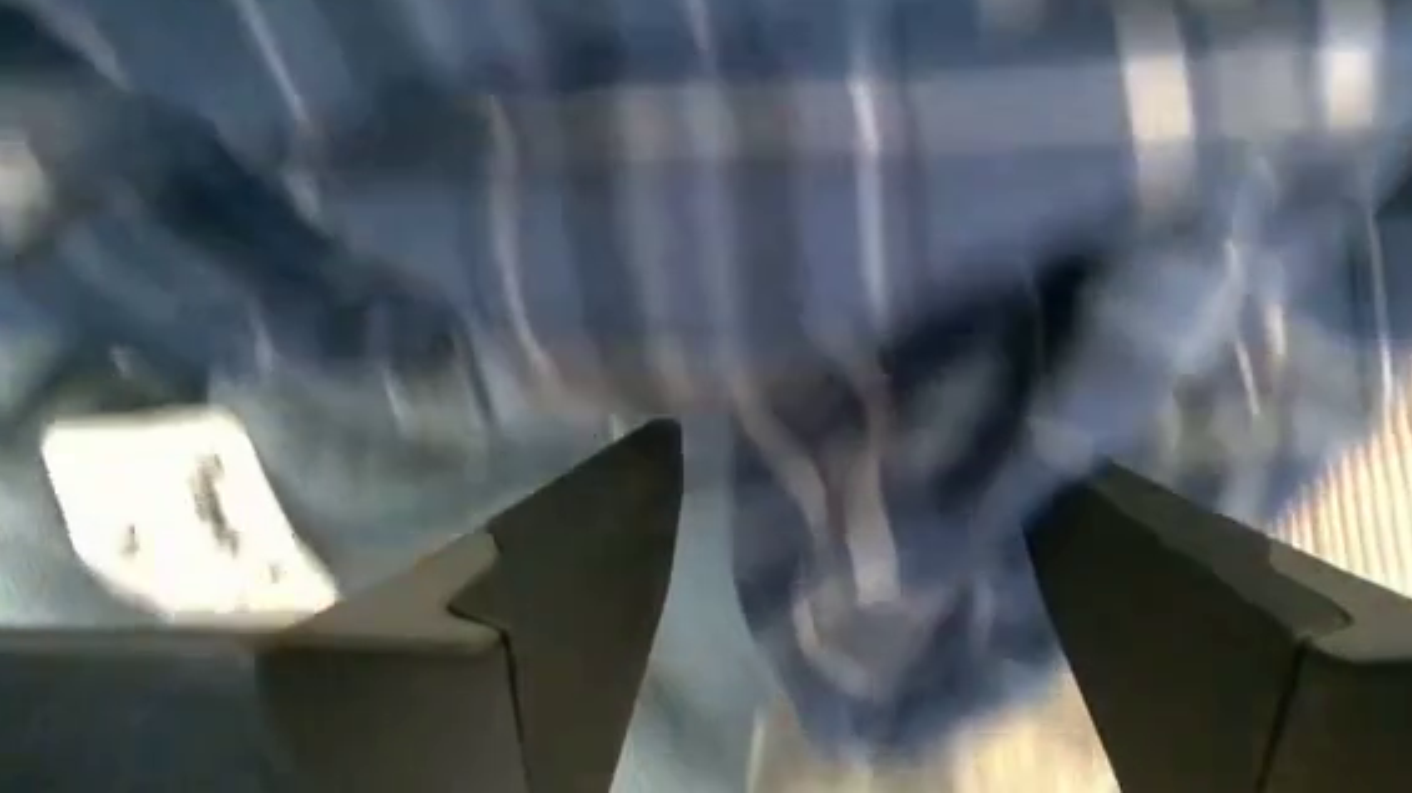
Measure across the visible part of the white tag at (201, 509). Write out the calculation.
True size ≈ 3.4 cm
Opposite edges: (96, 571), (264, 472)
Size in pixels = √((264 − 96)² + (571 − 472)²) = 195 px
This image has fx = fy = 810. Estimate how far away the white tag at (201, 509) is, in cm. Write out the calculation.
Distance from the camera = focal length × true size ÷ size in pixels = 810 × 3.4 ÷ 195 = 14.1 cm
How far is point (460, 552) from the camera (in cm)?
7.0
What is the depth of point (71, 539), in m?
0.137
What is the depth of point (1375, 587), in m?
0.065
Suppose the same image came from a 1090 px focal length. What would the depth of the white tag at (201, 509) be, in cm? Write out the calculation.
Distance from the camera = focal length × true size ÷ size in pixels = 1090 × 3.4 ÷ 195 = 19.0 cm
